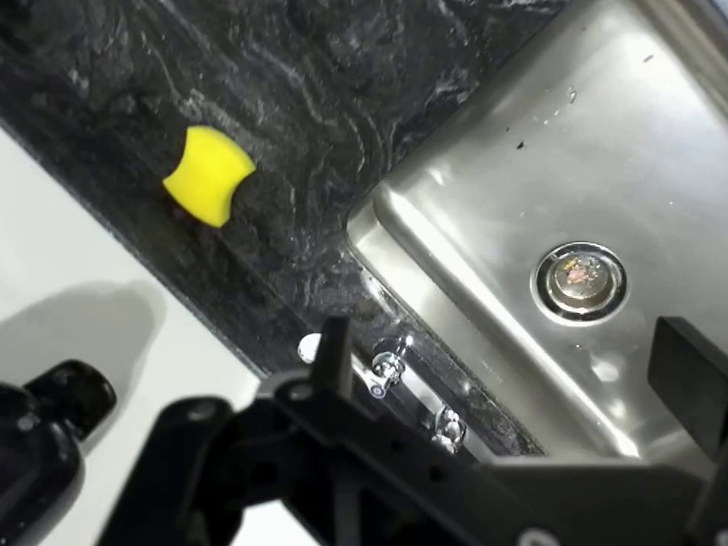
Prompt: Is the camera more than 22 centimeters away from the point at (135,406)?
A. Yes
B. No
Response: A.

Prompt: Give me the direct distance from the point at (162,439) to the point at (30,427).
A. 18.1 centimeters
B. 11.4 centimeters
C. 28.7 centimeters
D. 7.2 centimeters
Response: C.

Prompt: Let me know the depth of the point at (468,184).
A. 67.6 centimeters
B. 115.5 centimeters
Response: A.

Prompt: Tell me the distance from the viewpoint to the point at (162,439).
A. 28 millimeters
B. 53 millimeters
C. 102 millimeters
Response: C.

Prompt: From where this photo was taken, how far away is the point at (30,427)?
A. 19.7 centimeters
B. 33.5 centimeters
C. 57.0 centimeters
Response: B.

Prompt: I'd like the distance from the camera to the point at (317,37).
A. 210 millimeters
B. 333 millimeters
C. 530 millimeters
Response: C.

